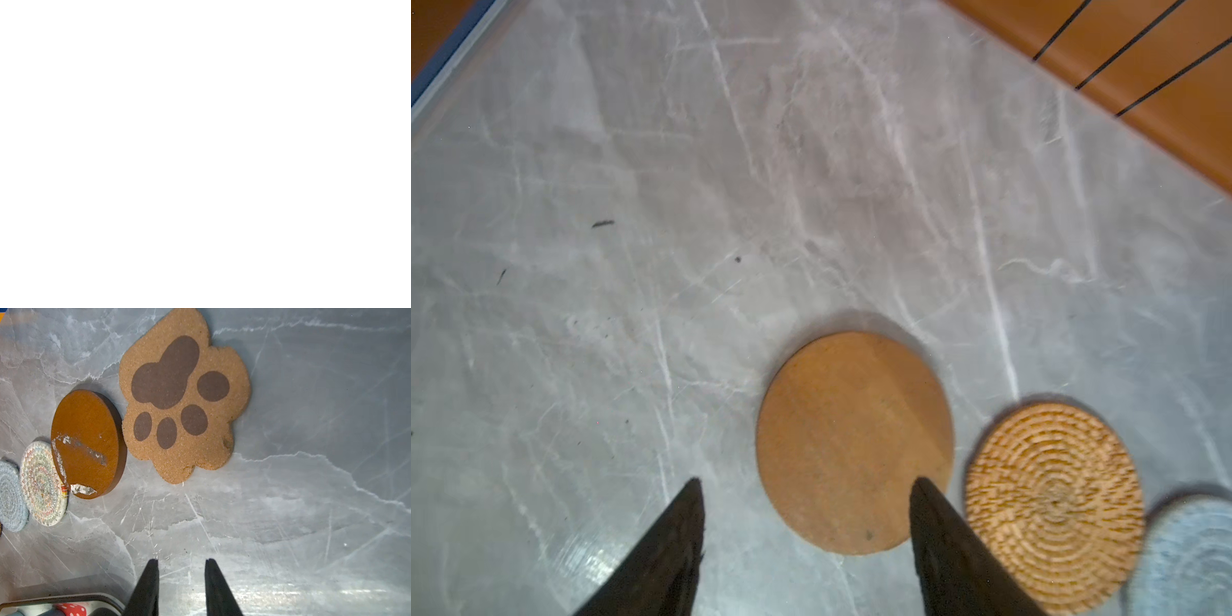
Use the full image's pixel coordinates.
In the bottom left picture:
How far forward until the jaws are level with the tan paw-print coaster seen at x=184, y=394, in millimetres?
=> The forward distance from the fingertips along the gripper's axis to the tan paw-print coaster seen at x=184, y=394 is 92 mm.
